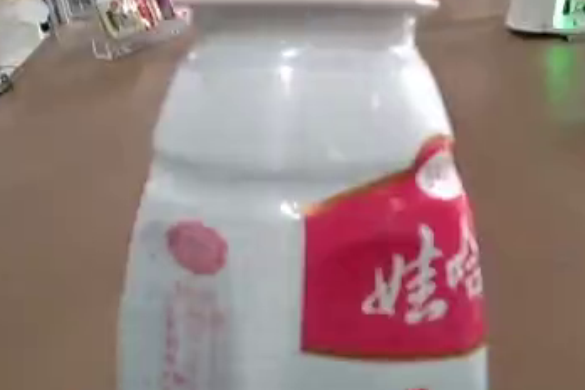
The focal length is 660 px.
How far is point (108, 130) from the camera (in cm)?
90.7
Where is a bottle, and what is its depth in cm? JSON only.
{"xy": [303, 360], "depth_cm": 8.5}
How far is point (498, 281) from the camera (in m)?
0.503
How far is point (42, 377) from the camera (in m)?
0.456
